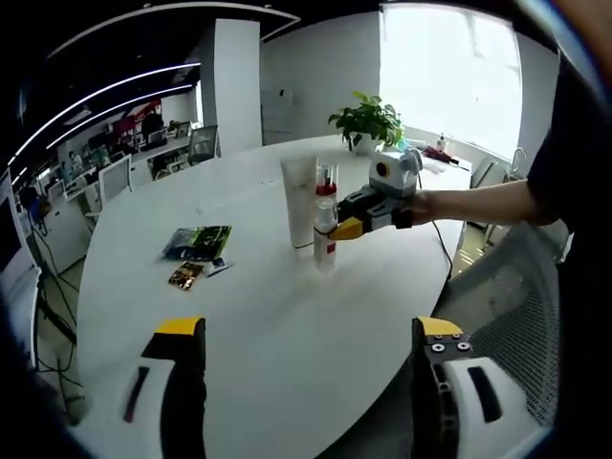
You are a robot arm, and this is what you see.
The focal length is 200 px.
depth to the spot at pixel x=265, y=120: 3356 mm
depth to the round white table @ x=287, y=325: 259 mm
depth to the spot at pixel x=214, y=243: 400 mm
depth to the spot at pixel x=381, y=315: 269 mm
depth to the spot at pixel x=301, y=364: 211 mm
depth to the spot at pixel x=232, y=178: 729 mm
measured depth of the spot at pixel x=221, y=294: 299 mm
